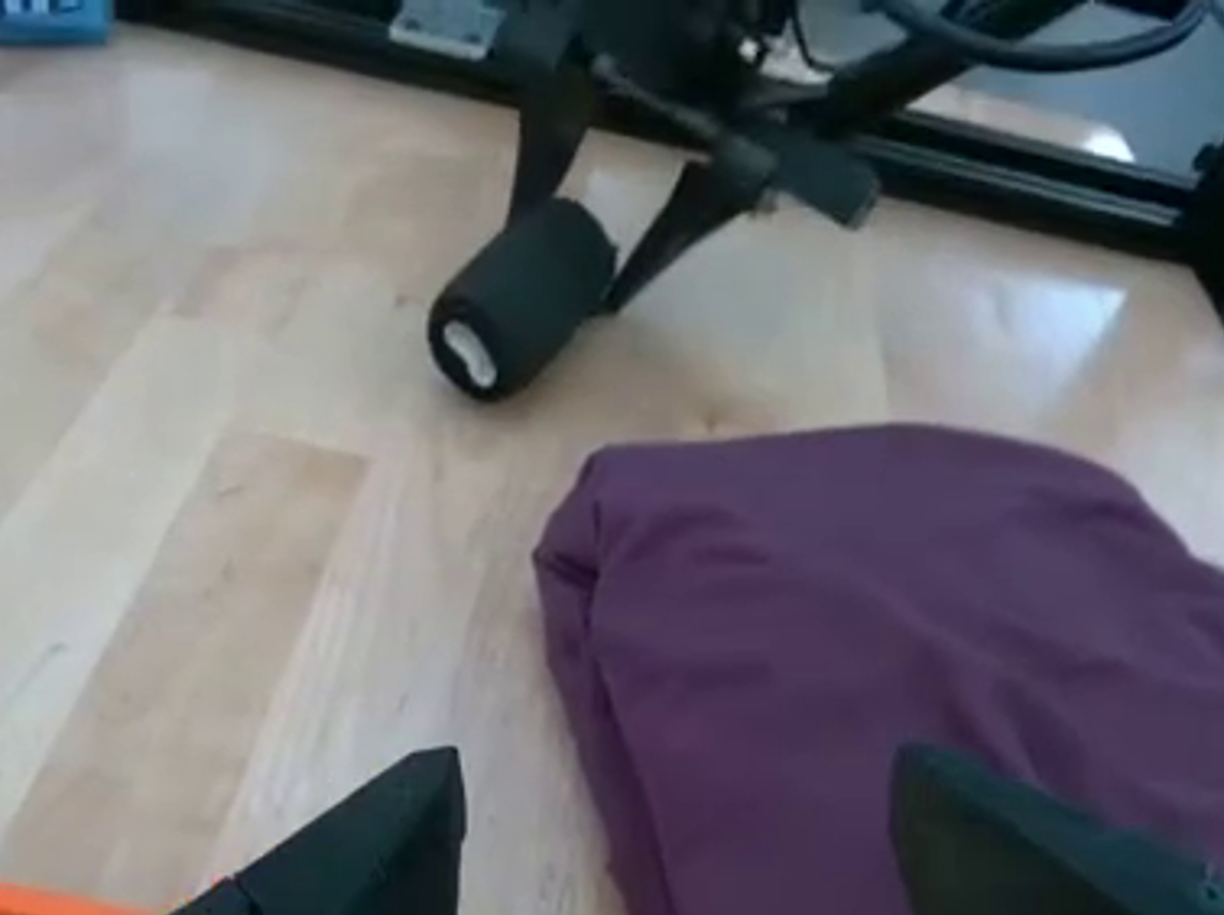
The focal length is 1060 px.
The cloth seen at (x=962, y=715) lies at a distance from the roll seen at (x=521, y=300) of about 8.3 inches.
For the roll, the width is 1.7 inches.
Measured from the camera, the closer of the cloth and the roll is the cloth.
